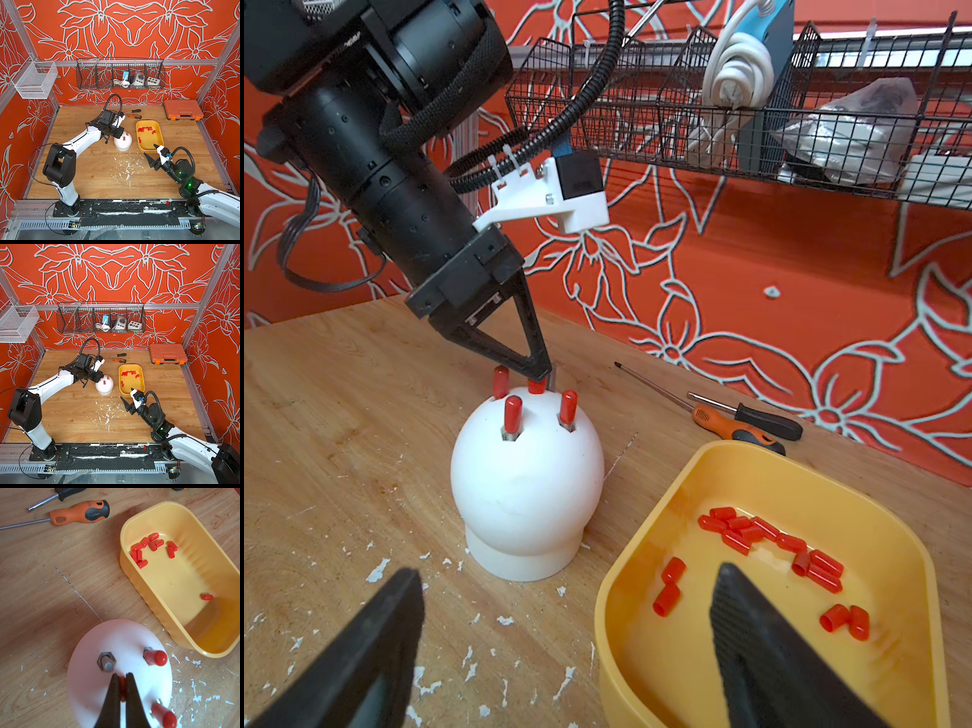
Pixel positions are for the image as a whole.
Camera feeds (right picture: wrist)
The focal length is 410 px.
To grasp the white dome at pixel 527,492, the gripper must open about 11.3 cm.
The estimated depth of the white dome at pixel 527,492 from the camera is 27.3 cm.
